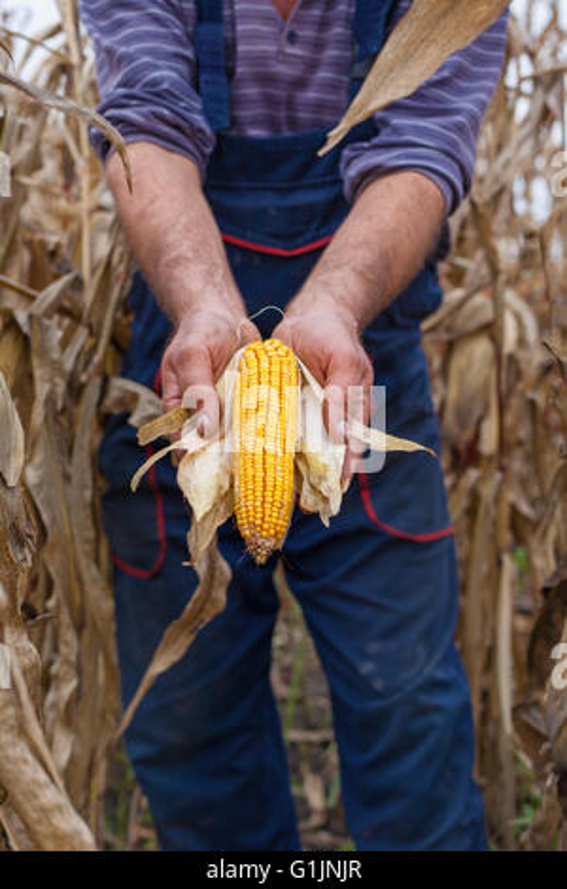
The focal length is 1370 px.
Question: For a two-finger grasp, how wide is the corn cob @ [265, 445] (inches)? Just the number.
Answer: 1.9

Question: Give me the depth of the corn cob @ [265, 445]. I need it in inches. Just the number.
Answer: 44.0

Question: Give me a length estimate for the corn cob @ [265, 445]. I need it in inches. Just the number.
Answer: 7.3

